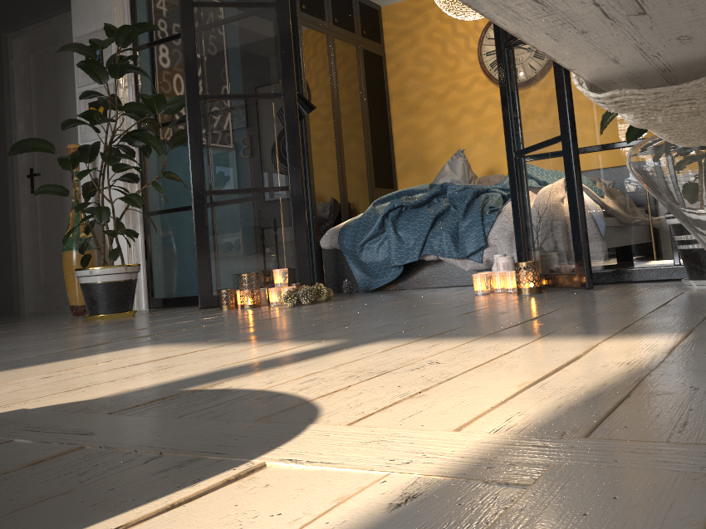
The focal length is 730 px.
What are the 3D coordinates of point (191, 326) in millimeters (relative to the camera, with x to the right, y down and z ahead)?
(-655, 250, 3031)

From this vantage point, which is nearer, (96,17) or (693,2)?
(693,2)

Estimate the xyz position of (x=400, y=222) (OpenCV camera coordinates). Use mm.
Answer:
(293, -260, 4487)

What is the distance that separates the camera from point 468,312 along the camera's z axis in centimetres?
256

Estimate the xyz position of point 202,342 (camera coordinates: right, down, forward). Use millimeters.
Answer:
(-473, 243, 2351)

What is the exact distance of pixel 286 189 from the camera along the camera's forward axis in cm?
428

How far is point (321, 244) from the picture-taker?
191 inches

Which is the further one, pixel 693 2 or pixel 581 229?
pixel 581 229

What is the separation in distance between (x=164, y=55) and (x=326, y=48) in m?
1.65

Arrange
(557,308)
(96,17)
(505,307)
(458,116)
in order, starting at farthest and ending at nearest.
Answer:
(458,116)
(96,17)
(505,307)
(557,308)

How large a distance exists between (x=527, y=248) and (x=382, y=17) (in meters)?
4.15

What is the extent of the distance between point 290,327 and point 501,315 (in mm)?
740

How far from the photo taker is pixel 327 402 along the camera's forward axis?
1189 mm

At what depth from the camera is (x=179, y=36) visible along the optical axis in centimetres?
476

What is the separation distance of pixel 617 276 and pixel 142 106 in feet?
9.20

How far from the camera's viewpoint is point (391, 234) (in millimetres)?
4424

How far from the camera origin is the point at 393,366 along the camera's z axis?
1500 mm

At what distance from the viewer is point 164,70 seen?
15.9ft

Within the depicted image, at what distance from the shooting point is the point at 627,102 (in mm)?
613

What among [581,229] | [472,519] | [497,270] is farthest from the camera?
[497,270]

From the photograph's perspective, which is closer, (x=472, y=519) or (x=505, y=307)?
(x=472, y=519)

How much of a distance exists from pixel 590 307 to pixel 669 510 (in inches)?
72.3

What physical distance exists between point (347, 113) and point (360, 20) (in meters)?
0.98
